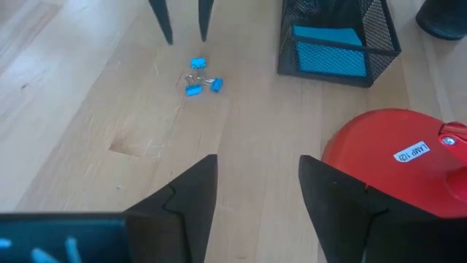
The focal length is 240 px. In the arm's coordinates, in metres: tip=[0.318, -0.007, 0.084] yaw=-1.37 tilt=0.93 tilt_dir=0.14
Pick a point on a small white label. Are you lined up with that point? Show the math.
Small white label: at (419, 149)
Going straight down, the gripper lands at: (235, 219)
Gap right in the picture ≈ 0.152 m
Gap up in the picture ≈ 0.051 m
Picture right, in the arm's axes = (cos(yaw), sin(yaw)) = (cos(-1.37), sin(-1.37)) = (0.199, -0.980)
Picture up, in the arm's axes = (-sin(yaw), cos(yaw)) = (0.980, 0.199)
Move = gap right × picture right + gap up × picture up = 0.152 × (0.199, -0.980) + 0.051 × (0.980, 0.199) = (0.080, -0.139) m
Target = tip + move = (0.318, -0.007) + (0.080, -0.139) = (0.398, -0.146) m
Distance to move = √(0.080² + (-0.139)²) = 0.160 m
Lined up (within 0.02 m)? 0.160 ≥ 0.02, so no
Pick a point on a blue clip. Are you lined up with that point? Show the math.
Blue clip: at (198, 61)
Going straight down, the gripper lands at: (235, 219)
Gap right in the picture ≈ -0.041 m
Gap up in the picture ≈ 0.161 m
Picture right, in the arm's axes = (cos(yaw), sin(yaw)) = (cos(-1.37), sin(-1.37)) = (0.199, -0.980)
Picture up, in the arm's axes = (-sin(yaw), cos(yaw)) = (0.980, 0.199)
Move = gap right × picture right + gap up × picture up = -0.041 × (0.199, -0.980) + 0.161 × (0.980, 0.199) = (0.150, 0.072) m
Target = tip + move = (0.318, -0.007) + (0.150, 0.072) = (0.468, 0.065) m
Distance to move = √(0.150² + 0.072²) = 0.166 m
Lined up (within 0.02 m)? 0.166 ≥ 0.02, so no
